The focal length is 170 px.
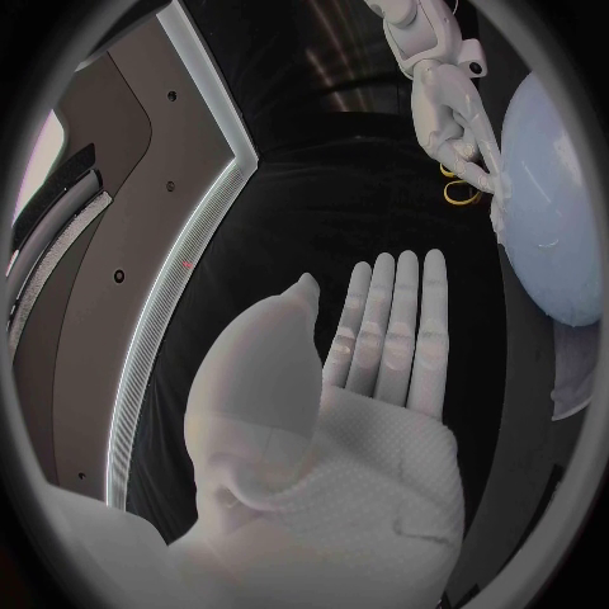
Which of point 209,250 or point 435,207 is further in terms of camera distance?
point 209,250

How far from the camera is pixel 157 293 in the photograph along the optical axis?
92.3 centimetres

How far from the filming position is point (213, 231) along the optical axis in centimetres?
121.3

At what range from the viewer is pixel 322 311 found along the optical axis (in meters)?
0.678

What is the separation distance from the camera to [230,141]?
1.092 m

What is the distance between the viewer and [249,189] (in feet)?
4.209

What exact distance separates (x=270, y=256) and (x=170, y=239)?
0.765 meters

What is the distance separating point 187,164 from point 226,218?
46.6 centimetres

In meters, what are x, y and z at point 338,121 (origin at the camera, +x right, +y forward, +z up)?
(0.214, 0.895, 1.000)

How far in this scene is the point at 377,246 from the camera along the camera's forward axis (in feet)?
2.251

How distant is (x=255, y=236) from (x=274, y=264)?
27.0 centimetres

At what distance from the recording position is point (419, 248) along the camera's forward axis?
23.69 inches

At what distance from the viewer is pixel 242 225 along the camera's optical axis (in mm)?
1108

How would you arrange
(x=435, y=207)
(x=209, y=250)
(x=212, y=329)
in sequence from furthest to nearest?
(x=209, y=250), (x=212, y=329), (x=435, y=207)

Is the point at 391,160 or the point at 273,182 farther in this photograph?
the point at 273,182

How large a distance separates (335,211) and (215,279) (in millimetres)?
793

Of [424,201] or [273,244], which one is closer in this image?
[424,201]

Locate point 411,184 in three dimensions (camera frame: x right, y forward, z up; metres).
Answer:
(0.544, 0.707, 0.503)

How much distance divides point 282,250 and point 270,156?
1.015 m

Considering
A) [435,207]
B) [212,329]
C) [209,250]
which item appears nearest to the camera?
[435,207]

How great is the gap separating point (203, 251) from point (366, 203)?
1.166 m

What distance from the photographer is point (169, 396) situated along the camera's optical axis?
0.788 m

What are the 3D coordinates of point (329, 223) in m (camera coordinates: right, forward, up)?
(0.116, 0.832, 0.334)
